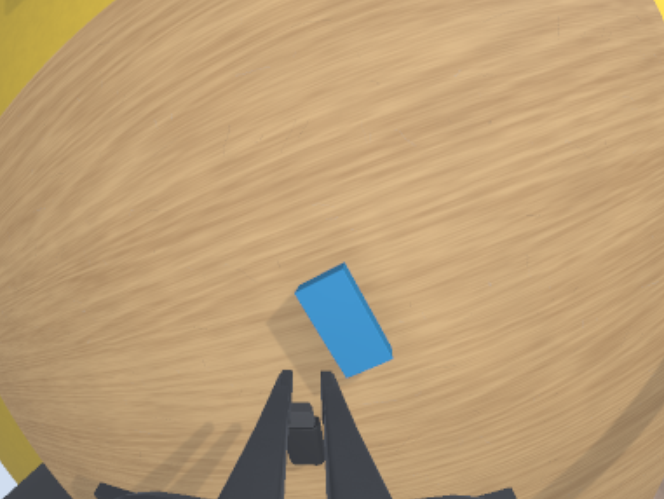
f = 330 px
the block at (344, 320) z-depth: 173 millimeters.
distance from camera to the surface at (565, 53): 140 millimeters.
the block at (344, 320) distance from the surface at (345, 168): 80 millimeters.
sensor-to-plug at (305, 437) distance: 194 millimeters.
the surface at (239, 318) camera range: 196 millimeters.
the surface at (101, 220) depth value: 194 millimeters.
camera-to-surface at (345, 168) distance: 171 millimeters.
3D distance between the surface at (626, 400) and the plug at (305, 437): 265 millimeters.
